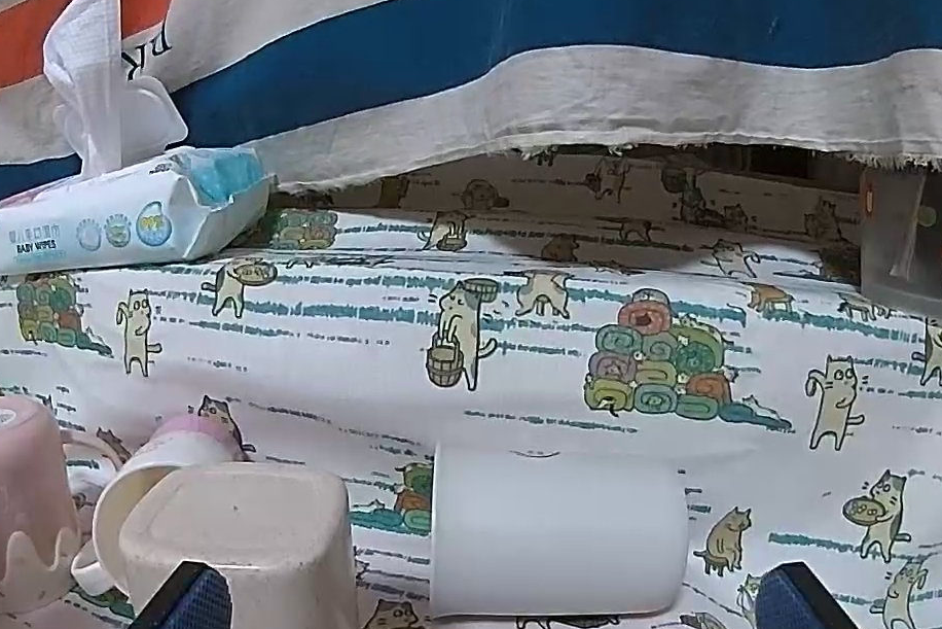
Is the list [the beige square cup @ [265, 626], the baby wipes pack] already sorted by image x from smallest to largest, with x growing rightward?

no

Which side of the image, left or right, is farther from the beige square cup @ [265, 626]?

right

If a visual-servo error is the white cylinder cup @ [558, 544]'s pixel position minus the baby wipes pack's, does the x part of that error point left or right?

right

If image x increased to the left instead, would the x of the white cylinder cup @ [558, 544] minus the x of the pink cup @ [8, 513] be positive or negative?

negative

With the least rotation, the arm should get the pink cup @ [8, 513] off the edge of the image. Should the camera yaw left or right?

right

